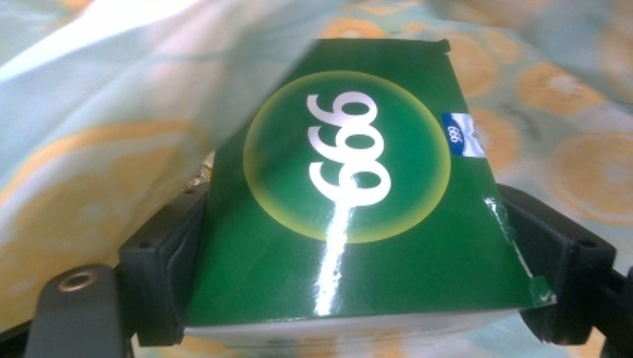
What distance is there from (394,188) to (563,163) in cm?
15.7

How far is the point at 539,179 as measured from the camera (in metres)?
0.170

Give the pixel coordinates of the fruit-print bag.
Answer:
(96, 140)

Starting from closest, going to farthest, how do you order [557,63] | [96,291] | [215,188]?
[96,291] < [215,188] < [557,63]

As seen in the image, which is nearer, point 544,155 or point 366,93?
point 366,93

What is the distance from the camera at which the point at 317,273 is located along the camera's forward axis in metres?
0.062

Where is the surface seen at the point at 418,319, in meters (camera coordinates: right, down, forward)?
(0.019, 0.027, 0.062)

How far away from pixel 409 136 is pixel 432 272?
0.105 ft

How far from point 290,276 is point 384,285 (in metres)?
0.018

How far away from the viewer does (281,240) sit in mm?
66

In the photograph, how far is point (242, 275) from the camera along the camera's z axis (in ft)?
0.210

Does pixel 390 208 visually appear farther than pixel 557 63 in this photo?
No

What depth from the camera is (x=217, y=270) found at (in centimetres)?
6.5

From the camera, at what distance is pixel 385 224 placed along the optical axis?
67 mm

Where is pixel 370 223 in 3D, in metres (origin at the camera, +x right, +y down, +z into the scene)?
(0.011, 0.009, 0.067)

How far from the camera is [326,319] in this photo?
0.192 ft

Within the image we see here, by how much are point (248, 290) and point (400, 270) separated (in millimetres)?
30

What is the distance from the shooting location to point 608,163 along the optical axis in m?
0.174
